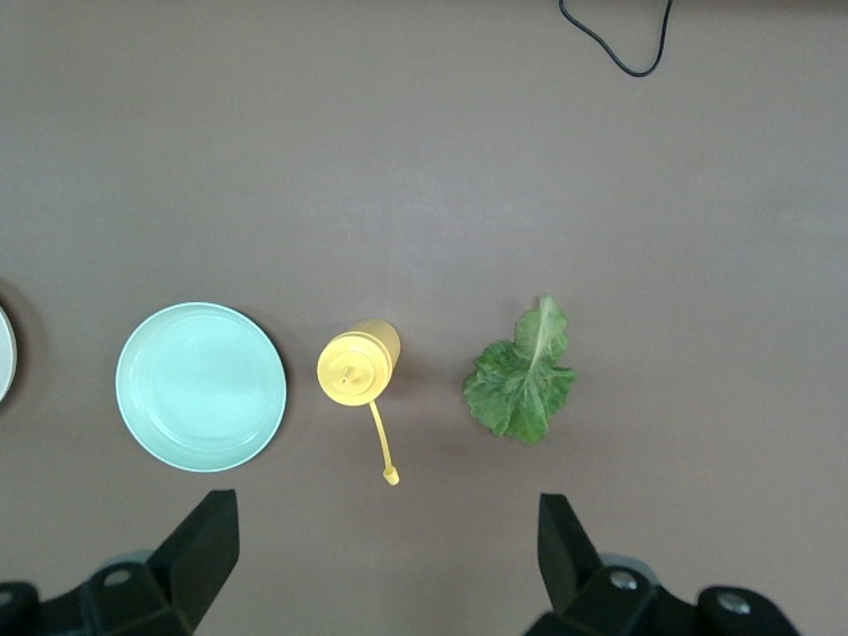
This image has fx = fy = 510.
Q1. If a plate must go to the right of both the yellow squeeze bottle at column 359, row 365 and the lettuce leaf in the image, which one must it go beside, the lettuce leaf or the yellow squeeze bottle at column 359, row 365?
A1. The lettuce leaf

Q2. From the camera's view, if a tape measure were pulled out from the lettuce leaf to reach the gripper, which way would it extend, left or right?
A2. Left

